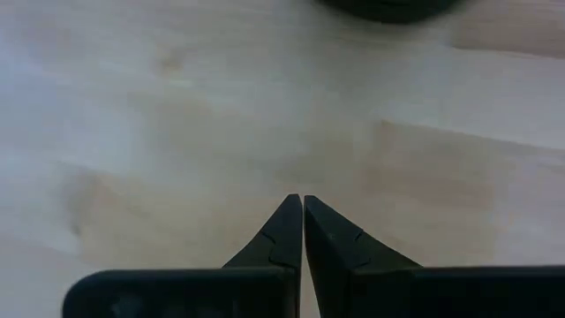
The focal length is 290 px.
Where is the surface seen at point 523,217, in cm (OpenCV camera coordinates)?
(9.4, 2.3, 11.0)

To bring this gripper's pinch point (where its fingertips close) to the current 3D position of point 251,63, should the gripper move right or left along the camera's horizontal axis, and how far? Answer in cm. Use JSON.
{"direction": "left", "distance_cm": 2.3}

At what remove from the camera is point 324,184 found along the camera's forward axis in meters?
0.121

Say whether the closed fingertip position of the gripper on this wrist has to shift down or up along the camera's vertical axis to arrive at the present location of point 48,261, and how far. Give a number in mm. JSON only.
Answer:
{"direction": "down", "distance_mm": 34}

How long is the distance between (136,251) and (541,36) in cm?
19.2

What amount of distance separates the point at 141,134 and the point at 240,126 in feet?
0.157

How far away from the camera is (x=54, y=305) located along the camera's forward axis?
0.147 metres

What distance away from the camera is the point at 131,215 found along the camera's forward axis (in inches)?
5.38

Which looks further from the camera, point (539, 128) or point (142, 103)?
point (142, 103)

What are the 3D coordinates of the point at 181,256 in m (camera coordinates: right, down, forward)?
(-0.046, 0.046, 0.134)

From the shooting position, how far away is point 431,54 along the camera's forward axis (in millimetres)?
112

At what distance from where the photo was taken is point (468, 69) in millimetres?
110

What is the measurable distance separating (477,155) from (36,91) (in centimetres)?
20.2

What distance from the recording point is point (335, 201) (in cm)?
12.1

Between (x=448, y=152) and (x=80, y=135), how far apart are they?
166mm

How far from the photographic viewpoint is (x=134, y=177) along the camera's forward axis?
0.443 feet

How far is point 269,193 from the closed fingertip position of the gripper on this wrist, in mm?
23

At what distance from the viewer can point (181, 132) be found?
0.130 meters

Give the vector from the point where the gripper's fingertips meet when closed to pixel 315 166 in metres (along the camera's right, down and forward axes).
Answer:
(0.004, -0.015, 0.012)

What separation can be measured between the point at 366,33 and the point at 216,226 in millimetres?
104

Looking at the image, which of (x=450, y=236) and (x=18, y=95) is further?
(x=18, y=95)

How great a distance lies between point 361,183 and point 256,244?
2.57 inches

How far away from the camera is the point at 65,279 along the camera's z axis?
0.476 feet

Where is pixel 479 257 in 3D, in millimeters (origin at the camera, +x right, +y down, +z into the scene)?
(80, 39, 114)

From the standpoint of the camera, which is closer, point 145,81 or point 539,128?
point 539,128
